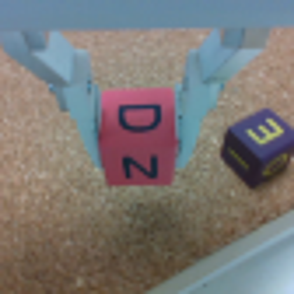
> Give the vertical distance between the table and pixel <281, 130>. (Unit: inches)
about 1.4 inches
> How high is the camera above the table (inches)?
about 8.9 inches
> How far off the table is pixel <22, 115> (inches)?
about 0.0 inches
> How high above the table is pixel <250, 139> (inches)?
about 1.4 inches
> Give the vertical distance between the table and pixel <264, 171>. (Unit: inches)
about 0.7 inches
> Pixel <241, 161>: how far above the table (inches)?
about 0.7 inches
